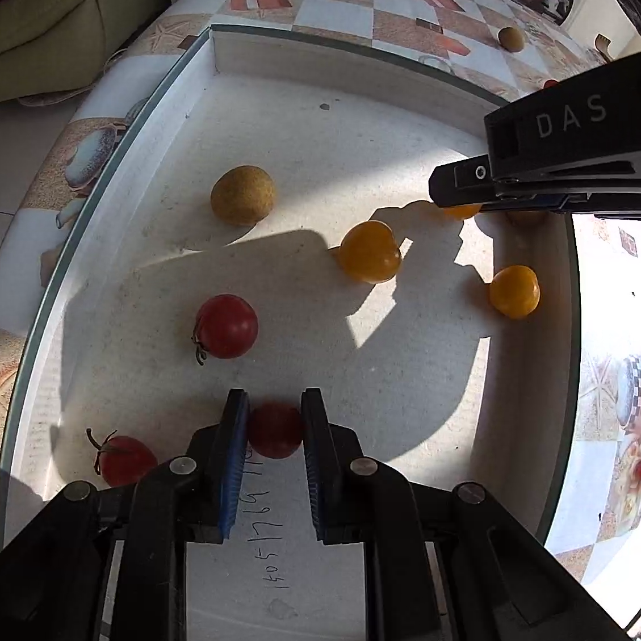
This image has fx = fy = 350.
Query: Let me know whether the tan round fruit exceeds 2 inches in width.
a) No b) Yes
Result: a
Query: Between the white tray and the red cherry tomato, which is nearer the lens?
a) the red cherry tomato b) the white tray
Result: a
